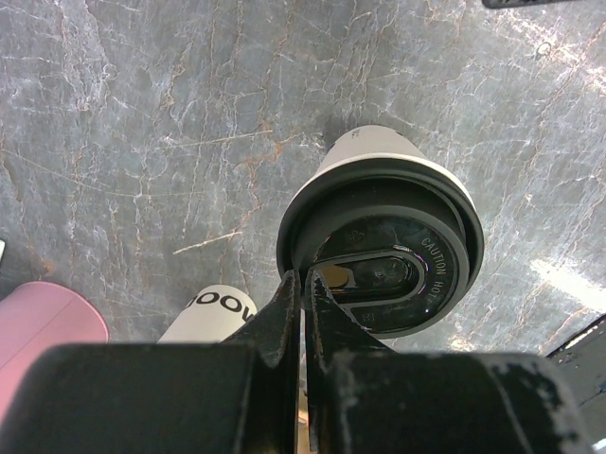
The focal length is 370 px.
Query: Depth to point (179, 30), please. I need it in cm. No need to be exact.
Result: 24 centimeters
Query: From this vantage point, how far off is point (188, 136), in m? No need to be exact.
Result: 0.27 meters
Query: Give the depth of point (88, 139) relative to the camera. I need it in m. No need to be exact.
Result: 0.28 meters
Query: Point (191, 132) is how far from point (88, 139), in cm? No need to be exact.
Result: 9 centimeters
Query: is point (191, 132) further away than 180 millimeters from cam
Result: yes
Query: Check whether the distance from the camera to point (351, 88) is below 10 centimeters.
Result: no
